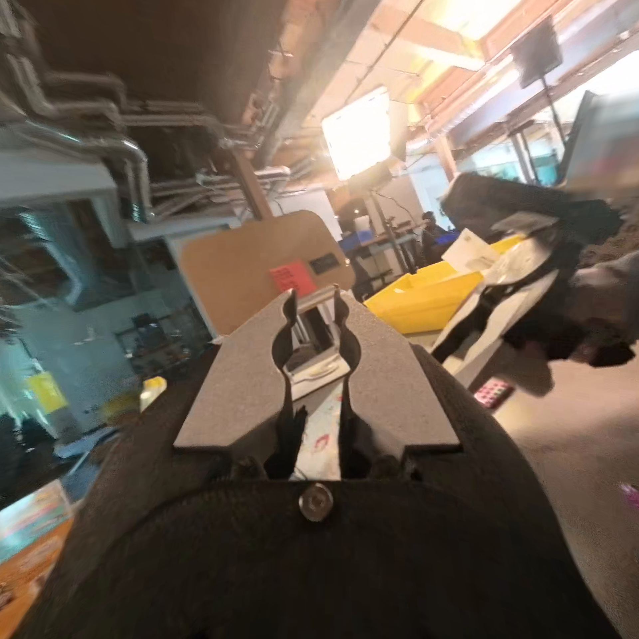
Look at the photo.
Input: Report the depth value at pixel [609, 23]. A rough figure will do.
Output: Around 374 cm.
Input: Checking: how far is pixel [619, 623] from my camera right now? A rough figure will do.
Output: Around 11 cm.
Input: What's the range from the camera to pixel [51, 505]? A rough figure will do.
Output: Around 34 cm.
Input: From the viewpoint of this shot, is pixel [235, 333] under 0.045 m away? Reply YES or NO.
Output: NO.
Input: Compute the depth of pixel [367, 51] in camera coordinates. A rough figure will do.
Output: Around 320 cm.
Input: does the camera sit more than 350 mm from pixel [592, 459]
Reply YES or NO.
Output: NO.
